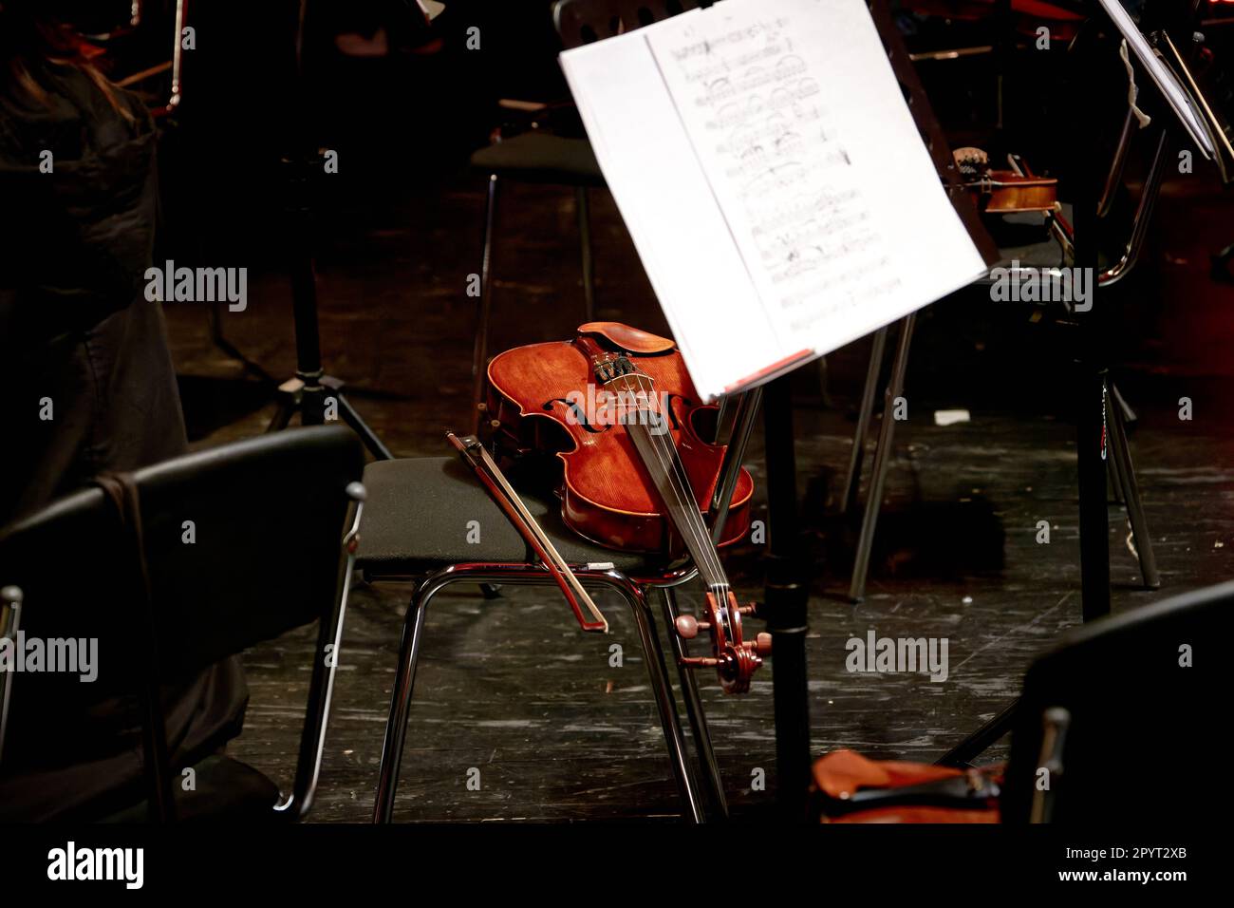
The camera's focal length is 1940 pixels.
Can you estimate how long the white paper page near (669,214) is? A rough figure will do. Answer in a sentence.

Taking its longest dimension, the white paper page near (669,214) measures about 0.3 meters.

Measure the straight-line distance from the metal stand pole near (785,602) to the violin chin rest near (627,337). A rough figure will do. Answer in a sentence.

Measured in 3D, the distance from the metal stand pole near (785,602) to the violin chin rest near (627,337) is 0.5 meters.

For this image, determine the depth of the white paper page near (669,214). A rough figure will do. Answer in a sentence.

The distance from the camera to the white paper page near (669,214) comes out to 1.5 meters.

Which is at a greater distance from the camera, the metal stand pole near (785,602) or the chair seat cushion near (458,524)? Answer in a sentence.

Comparing the metal stand pole near (785,602) with the chair seat cushion near (458,524), the object at greater depth is the chair seat cushion.

